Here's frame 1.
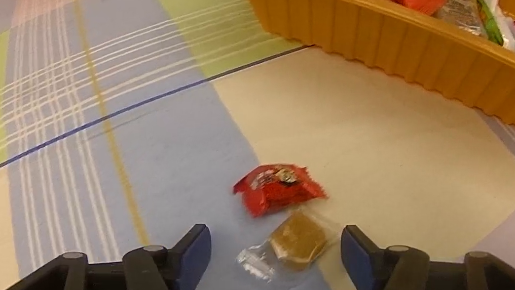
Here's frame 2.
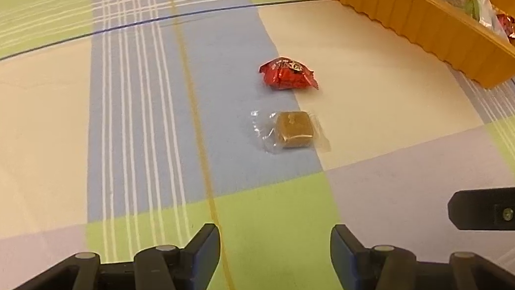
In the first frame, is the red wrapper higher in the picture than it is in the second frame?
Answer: no
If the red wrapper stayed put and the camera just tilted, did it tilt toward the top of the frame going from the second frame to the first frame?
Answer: yes
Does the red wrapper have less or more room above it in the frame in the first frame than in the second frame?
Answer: more
